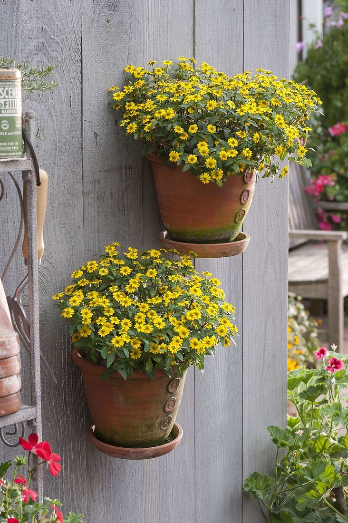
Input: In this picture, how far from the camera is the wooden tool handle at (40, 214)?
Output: 1.397 meters
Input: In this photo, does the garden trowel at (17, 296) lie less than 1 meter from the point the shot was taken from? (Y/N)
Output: N
